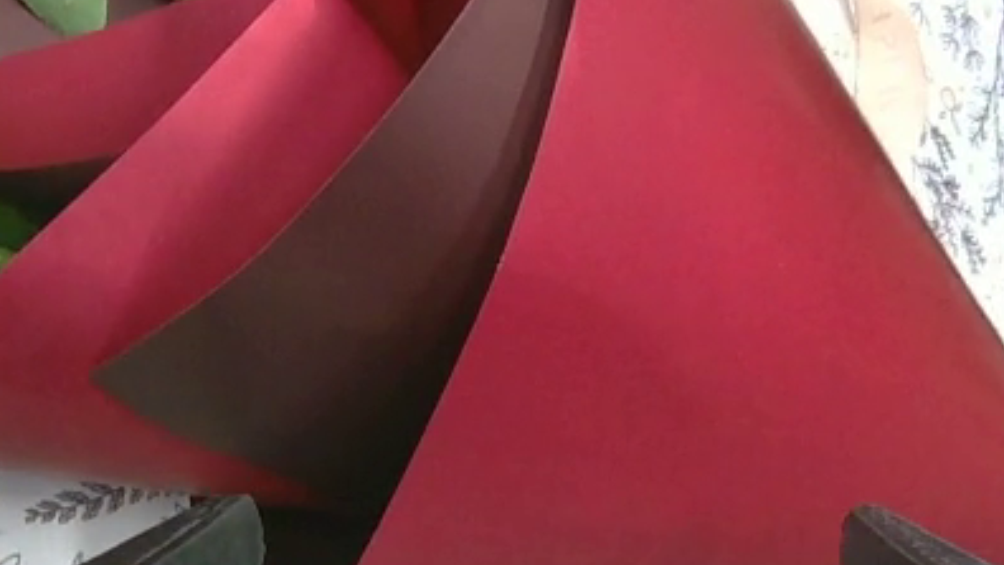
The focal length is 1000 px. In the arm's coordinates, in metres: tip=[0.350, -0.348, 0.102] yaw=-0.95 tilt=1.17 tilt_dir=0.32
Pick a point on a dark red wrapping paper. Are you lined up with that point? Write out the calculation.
Dark red wrapping paper: at (493, 216)
Going straight down, the gripper lands at: (518, 527)
Offset right in the image ≈ -0.018 m
Offset up in the image ≈ 0.040 m
Image right, in the arm's axes = (cos(yaw), sin(yaw)) = (cos(-0.95), sin(-0.95)) = (0.582, -0.813)
Image up, in the arm's axes = (-sin(yaw), cos(yaw)) = (0.813, 0.582)
Move = offset right * image right + offset up * image up = -0.018 * (0.582, -0.813) + 0.040 * (0.813, 0.582) = (0.022, 0.038) m
Target = tip + move = (0.350, -0.348) + (0.022, 0.038) = (0.372, -0.310) m
Length of the move = sqrt(0.022^2 + 0.038^2) = 0.044 m
Lined up (within 0.02 m)? 0.044 >= 0.02, so no
